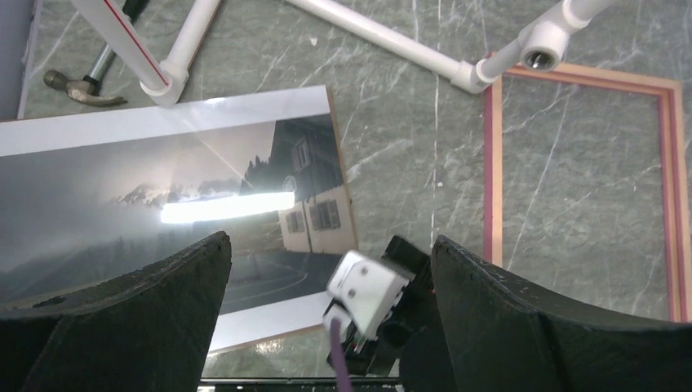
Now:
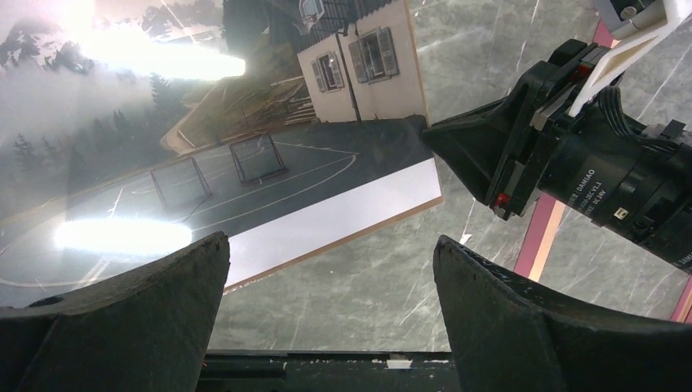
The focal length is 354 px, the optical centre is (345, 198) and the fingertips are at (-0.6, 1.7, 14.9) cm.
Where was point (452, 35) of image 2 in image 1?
[377, 206]
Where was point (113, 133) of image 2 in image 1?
[166, 242]
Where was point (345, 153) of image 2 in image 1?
[299, 272]
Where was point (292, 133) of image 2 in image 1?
[268, 255]
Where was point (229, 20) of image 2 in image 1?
[243, 189]
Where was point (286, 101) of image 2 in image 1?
[268, 235]
